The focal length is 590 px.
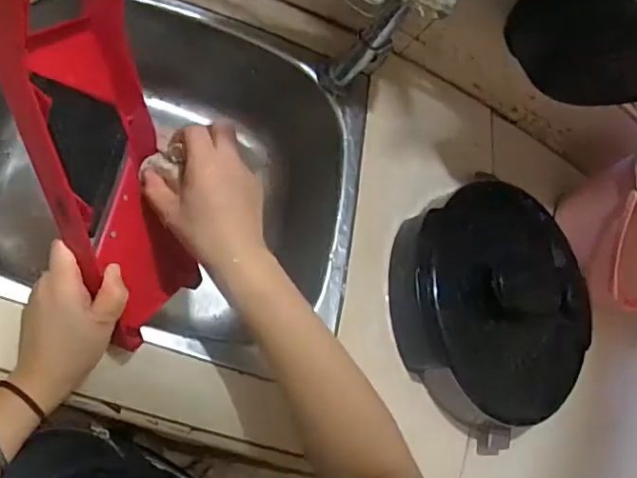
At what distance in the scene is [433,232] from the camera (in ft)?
1.935

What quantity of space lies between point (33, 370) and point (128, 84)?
0.238 m

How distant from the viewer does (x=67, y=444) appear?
0.359m

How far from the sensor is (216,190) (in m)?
0.429

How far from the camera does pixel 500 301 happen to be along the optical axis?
0.592 meters

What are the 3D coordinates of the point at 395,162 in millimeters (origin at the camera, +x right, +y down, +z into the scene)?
(89, -84, 650)

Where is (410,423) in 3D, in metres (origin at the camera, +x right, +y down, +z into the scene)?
(0.104, 0.182, 0.582)

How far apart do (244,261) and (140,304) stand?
10.3 cm

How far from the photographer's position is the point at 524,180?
0.731 m

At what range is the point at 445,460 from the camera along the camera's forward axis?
583 millimetres

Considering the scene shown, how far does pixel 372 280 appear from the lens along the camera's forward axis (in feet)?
1.937

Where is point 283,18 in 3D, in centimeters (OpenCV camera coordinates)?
(-2.4, -24.9, 63.7)

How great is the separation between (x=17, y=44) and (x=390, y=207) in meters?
0.413

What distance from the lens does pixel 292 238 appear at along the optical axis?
0.658 metres

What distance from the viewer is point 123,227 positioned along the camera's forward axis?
17.83 inches
